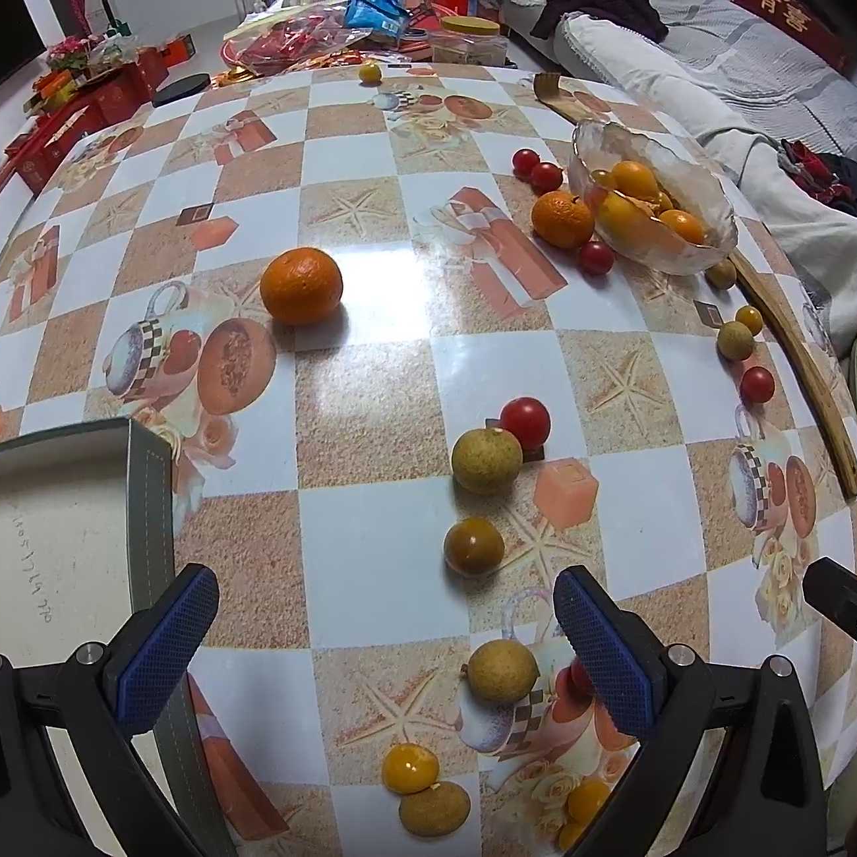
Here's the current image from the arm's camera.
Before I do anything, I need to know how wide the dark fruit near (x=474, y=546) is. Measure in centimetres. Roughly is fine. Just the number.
2

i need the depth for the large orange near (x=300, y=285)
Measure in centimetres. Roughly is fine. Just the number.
16

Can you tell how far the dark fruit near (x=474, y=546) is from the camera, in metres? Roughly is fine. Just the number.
0.14

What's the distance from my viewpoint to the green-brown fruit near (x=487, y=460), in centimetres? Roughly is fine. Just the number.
14

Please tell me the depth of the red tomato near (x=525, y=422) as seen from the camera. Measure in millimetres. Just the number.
153

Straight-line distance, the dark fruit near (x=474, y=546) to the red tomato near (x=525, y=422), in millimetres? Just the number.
53

